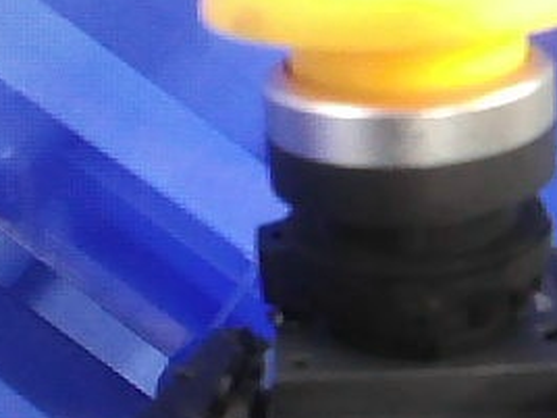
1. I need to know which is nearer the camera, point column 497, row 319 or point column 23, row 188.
Point column 497, row 319
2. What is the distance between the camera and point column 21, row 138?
Approximately 0.191 m
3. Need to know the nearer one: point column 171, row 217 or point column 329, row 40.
Point column 329, row 40
